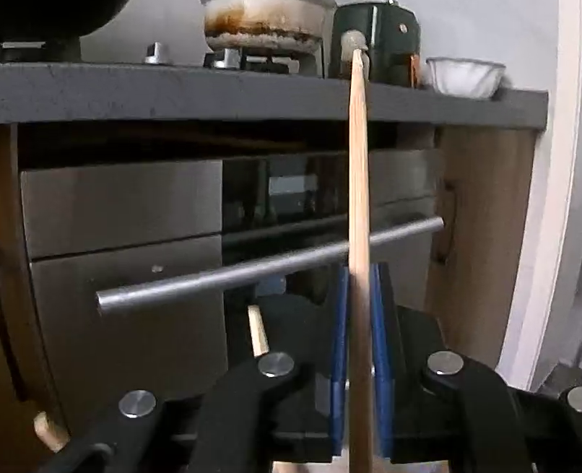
> The spot at pixel (x=161, y=391) and the spot at pixel (x=52, y=112): distance? Give it in centimetres.
30.8 centimeters.
> Camera-wise, the spot at pixel (x=52, y=112) or the spot at pixel (x=404, y=315), which is closer?
The spot at pixel (x=404, y=315).
> Determine whether the spot at pixel (x=416, y=401) is positioned at a distance of less than 5 centimeters from the camera.
No.
> How far off is the spot at pixel (x=144, y=458) from whoever took this picture? Give it in centimetres.
6.4 centimeters.
> Depth reading at the spot at pixel (x=128, y=258)? Give it in centimetres.
39.9 centimeters.
> Where along the depth axis is the spot at pixel (x=161, y=391), counting from the camera? Give it in centimetres.
45.7 centimeters.
